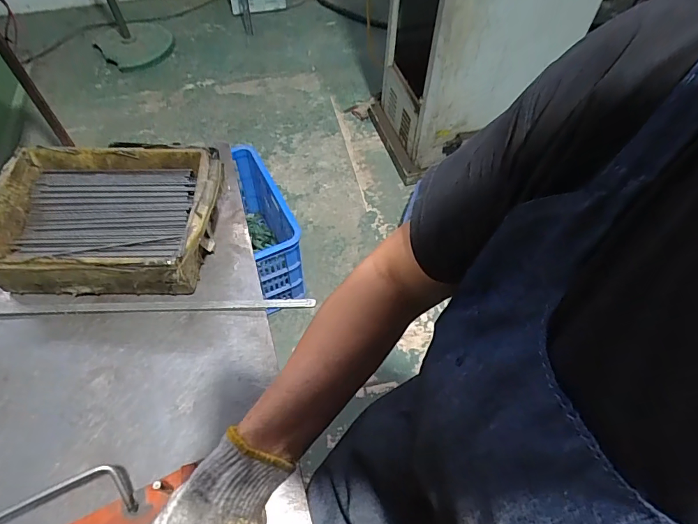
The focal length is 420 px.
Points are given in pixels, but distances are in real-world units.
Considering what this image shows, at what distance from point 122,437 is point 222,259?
0.217 m

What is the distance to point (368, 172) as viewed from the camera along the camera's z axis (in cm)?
158.3

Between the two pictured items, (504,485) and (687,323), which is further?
(504,485)

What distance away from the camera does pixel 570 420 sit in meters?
0.212

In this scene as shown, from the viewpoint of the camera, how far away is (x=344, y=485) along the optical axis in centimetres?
48.2

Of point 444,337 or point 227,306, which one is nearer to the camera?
point 444,337

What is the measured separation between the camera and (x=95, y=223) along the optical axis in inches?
19.50

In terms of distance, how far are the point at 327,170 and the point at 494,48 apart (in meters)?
0.668

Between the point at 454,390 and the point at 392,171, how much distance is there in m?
1.378

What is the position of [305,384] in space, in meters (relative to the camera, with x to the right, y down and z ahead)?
(-0.036, 0.099, 0.340)

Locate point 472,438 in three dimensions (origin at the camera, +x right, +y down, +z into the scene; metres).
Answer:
(0.074, 0.106, 0.258)

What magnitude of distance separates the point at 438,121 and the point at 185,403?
121.7 centimetres

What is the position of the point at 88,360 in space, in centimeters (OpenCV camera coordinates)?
(-27.8, 10.5, 43.8)

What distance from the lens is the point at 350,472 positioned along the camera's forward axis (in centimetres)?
47.7

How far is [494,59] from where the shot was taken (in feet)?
4.101

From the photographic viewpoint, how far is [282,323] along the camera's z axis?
1.235 metres

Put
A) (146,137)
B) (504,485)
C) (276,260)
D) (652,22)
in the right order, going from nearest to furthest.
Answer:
1. (652,22)
2. (504,485)
3. (276,260)
4. (146,137)

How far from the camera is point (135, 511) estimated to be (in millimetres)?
354

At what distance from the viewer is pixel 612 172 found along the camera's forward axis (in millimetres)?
204

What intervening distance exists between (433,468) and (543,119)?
23.0cm

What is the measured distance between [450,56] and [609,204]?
118.1 cm

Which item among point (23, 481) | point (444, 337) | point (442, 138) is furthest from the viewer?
point (442, 138)

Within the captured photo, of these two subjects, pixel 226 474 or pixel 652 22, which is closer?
pixel 652 22
